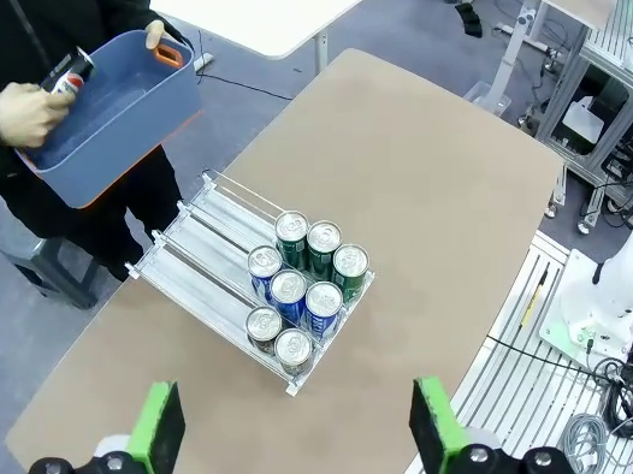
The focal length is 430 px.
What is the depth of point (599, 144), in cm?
155.9
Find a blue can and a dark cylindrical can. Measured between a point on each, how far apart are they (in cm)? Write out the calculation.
Blue can: pixel (289, 283), depth ~ 60.5 cm
Dark cylindrical can: pixel (262, 323), depth ~ 60.1 cm
Gap in the image plane ~ 6.7 cm
Depth gap = 60.5 - 60.1 = 0.4 cm
Total distance = sqrt(gap in the image plane**2 + depth gap**2) = sqrt(6.7**2 + 0.4**2) = 6.7 cm
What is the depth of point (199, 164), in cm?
201.7
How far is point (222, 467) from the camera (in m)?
0.631
